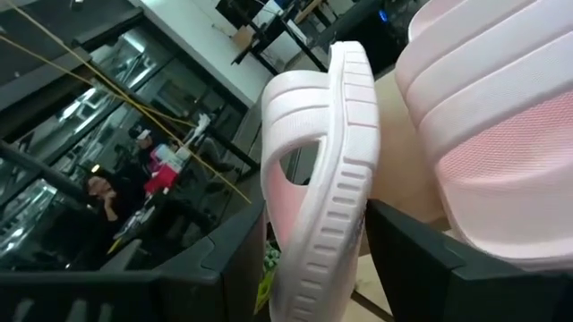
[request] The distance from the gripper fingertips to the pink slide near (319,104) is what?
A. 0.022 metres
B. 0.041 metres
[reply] B.
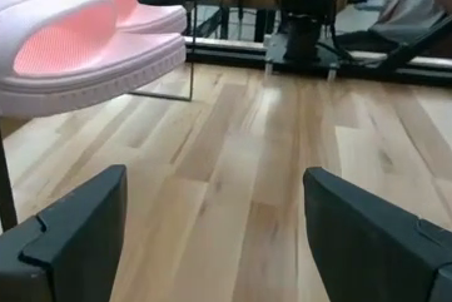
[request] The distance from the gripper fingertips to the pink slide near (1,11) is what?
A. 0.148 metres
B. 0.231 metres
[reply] A.
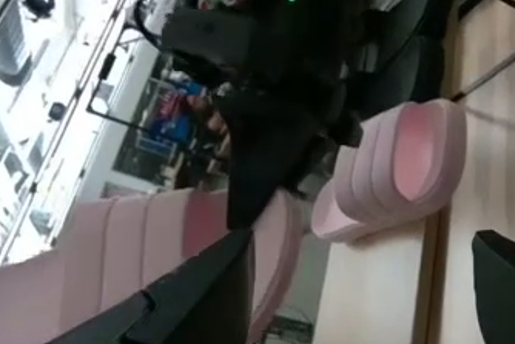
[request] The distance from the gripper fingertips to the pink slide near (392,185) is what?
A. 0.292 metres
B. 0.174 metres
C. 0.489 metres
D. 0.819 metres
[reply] A.
